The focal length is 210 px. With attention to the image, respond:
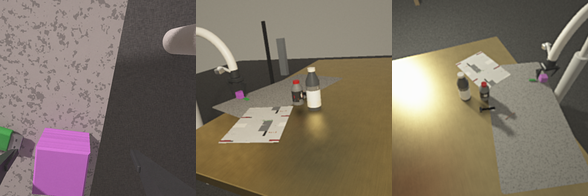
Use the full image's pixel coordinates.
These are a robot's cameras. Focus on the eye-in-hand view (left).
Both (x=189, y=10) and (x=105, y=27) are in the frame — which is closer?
(x=105, y=27)

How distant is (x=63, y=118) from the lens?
0.165 meters

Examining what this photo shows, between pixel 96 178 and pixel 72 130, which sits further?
pixel 96 178

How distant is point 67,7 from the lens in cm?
14.7

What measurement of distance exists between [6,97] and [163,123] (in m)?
0.758

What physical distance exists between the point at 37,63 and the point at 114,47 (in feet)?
0.192

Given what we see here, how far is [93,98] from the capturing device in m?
0.163

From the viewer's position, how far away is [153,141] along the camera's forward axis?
2.779 feet

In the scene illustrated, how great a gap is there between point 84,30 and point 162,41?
0.671 metres

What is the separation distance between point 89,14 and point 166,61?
26.87 inches

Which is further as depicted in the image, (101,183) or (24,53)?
(101,183)

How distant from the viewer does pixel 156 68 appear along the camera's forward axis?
778 millimetres

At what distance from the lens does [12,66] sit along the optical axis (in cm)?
15.3

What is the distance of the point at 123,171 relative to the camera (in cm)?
87.0

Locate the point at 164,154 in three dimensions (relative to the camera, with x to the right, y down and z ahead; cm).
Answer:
(27.7, 23.3, 86.3)

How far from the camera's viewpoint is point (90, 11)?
0.148 m

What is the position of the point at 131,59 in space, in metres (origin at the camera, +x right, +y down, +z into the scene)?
(0.122, -0.144, 0.763)
